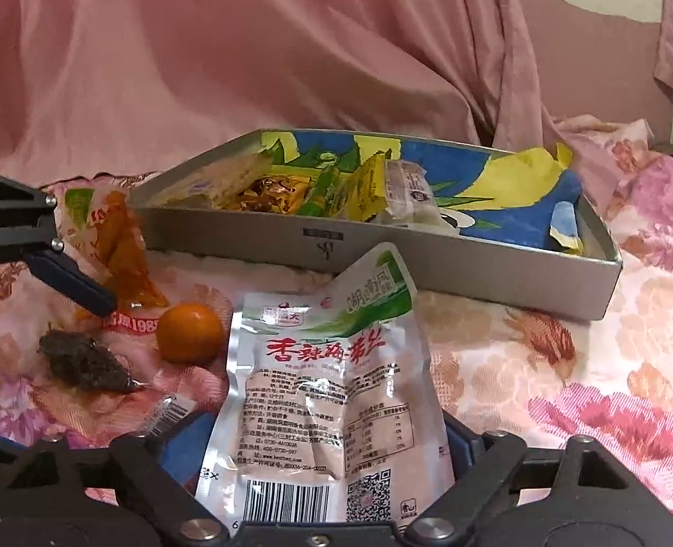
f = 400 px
Looking at this photo, what's the depth of the spot at (100, 94)? (Unit: centimeters) Round it. Reply in plain English.
Answer: I'd estimate 50 centimeters.
Of the spot at (8, 218) and the spot at (207, 68), is the latter farther from the camera?
Answer: Yes.
Checking: how far is the spot at (336, 102) from my camera right now? (Unit: centimeters) Round it. Reply in plain English.
Answer: That's 43 centimeters.
How far does the camera sit from the spot at (456, 25)? (Unit: centimeters) Round it. Reply in plain English.
Answer: It's 39 centimeters away.
I'd like the distance from the camera to the spot at (300, 19). (Unit: centimeters) Round it. Reply in plain English.
Answer: About 35 centimeters from the camera.
